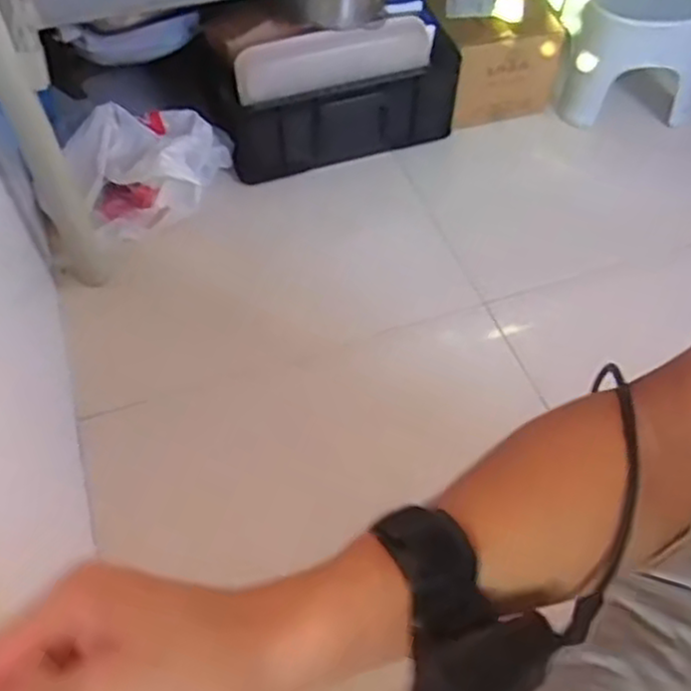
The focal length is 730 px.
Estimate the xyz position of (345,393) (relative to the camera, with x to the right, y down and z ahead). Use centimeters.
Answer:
(-0.1, 7.0, 105.8)

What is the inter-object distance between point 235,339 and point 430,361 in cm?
29.3

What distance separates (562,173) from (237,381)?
0.710m

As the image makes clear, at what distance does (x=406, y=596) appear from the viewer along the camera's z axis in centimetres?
31.1

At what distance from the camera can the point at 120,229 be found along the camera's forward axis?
1177mm

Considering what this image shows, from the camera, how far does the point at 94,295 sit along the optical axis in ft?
3.703

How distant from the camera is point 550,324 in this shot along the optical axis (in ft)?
3.587

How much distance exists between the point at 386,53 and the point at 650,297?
1.874 ft

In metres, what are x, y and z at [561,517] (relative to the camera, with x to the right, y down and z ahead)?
(0.110, 0.087, 0.371)

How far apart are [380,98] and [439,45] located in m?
0.134

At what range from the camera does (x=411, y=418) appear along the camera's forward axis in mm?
1047

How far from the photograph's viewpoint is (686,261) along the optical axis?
1179 mm

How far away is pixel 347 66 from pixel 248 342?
472 millimetres

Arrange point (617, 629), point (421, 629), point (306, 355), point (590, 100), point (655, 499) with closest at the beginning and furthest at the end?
point (421, 629), point (655, 499), point (617, 629), point (306, 355), point (590, 100)

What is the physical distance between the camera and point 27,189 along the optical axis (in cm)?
102.9

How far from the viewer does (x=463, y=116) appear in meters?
1.331

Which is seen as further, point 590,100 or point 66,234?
point 590,100

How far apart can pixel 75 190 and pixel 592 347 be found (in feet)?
2.578

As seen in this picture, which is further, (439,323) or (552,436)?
(439,323)

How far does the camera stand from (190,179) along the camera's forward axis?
1.109 metres

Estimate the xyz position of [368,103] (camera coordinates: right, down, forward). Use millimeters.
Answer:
(39, -403, 1212)

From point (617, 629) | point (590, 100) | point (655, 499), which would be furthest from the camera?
point (590, 100)

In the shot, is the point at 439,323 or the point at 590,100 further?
the point at 590,100
